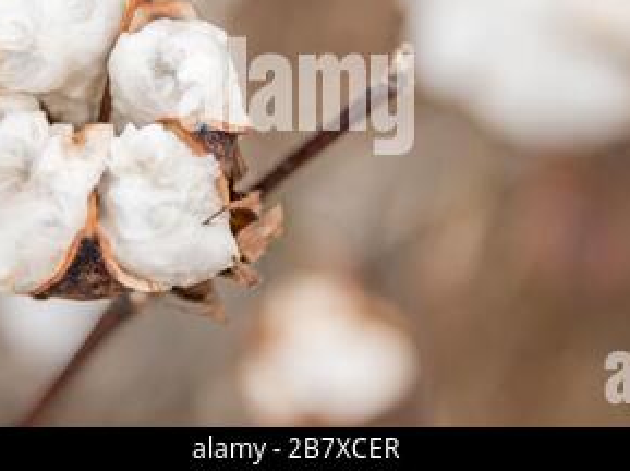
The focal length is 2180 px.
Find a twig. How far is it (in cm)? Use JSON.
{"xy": [334, 129], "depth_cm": 37.7}
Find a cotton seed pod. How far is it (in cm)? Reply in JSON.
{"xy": [79, 173], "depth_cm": 35.8}
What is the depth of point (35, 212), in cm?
36.2
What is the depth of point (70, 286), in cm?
36.2
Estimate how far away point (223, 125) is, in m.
0.364
